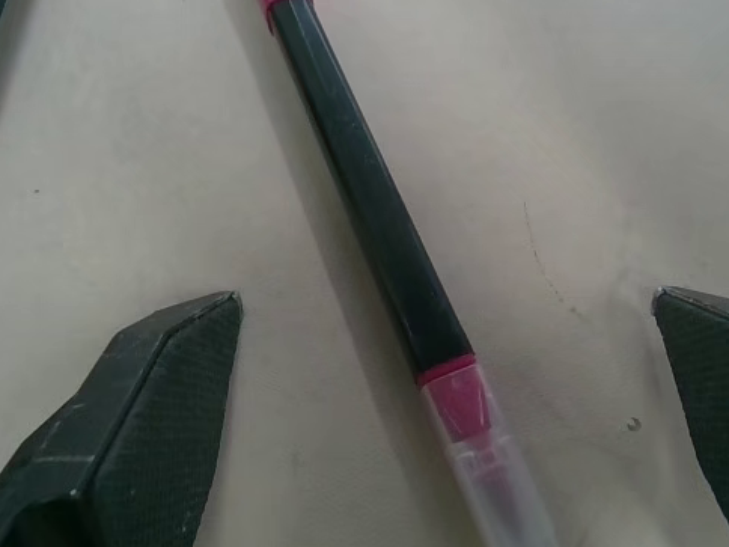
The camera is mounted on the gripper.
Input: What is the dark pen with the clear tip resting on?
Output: The pen is resting on a pale, off-white surface.
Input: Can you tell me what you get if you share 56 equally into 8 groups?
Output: Each group gets 7.
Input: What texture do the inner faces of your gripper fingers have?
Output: Fine, closely spaced ridges
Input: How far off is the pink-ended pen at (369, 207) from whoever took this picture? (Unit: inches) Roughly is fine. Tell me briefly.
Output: Maybe 4in.
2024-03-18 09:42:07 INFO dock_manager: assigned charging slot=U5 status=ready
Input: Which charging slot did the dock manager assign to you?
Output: Slot U5
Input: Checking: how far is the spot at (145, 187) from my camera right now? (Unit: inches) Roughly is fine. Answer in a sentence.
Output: That's 4in.
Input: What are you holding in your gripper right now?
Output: Nothing
